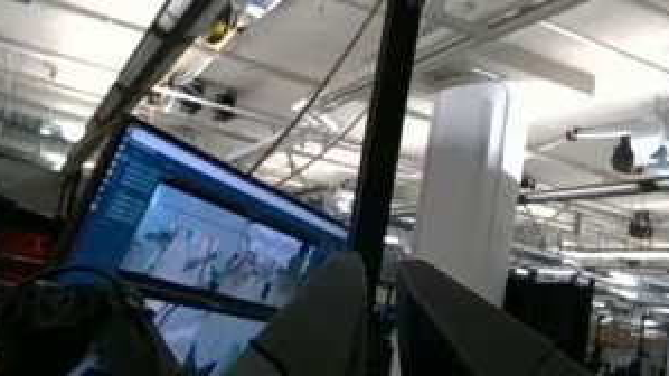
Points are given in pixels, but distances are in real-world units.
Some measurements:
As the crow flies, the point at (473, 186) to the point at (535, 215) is 6.3 ft.
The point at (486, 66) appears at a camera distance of 9.0 ft.
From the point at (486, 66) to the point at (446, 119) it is 1.3 ft.
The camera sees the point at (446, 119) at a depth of 8.1 ft.
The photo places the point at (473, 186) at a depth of 7.8 ft.
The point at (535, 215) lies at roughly 13.7 ft from the camera.
